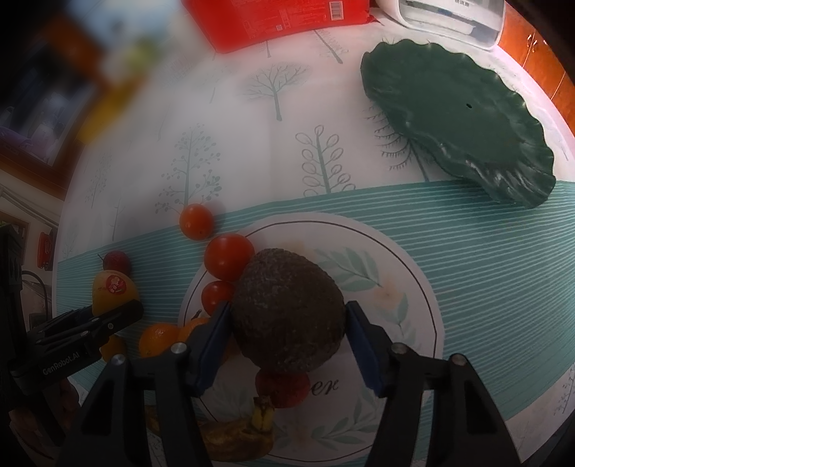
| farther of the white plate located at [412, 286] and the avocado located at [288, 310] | The white plate. |
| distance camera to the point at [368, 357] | 73 mm. |
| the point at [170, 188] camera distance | 198 mm. |
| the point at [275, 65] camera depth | 213 mm. |
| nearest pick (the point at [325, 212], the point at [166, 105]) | The point at [325, 212]. |
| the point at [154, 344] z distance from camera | 125 mm. |
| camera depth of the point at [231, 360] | 145 mm. |
